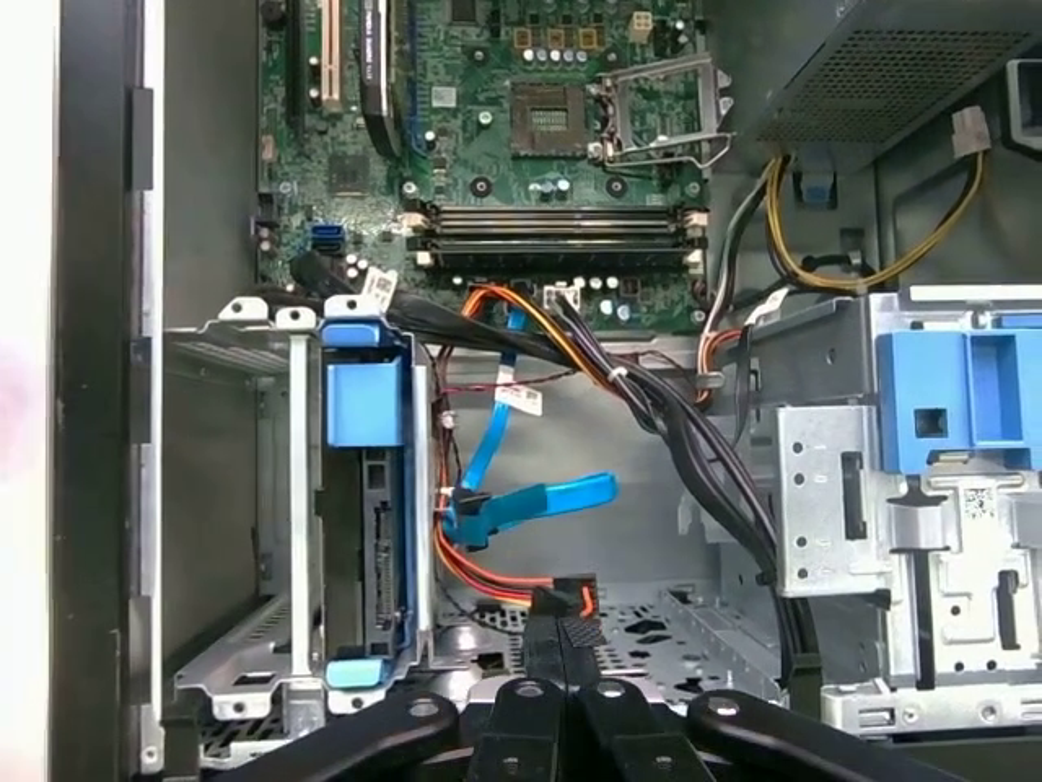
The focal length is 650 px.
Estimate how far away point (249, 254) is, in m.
0.332
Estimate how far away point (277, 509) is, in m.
0.351
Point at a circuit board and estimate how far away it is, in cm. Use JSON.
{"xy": [500, 121], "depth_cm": 35.7}
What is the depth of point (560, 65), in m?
0.360
